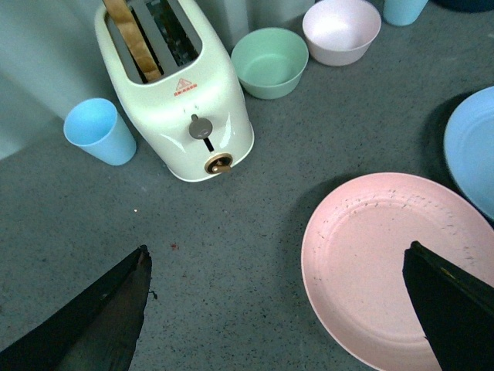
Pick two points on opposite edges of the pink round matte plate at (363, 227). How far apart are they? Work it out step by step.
Real size ~ 22.3 cm
Edge pixels: (342, 346), (443, 186)
Size in pixels = sqrt((443 - 342)**2 + (346 - 186)**2) = 189 px
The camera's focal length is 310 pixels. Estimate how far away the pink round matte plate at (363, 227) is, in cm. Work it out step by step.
Distance = focal length * real size / size in pixels = 310 * 22.3 / 189 = 36.6 cm
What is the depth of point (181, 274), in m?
0.401
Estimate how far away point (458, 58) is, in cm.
48.7
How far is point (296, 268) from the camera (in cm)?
38.7
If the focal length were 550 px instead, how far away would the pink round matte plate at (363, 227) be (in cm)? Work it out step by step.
Distance = focal length * real size / size in pixels = 550 * 22.3 / 189 = 64.9 cm
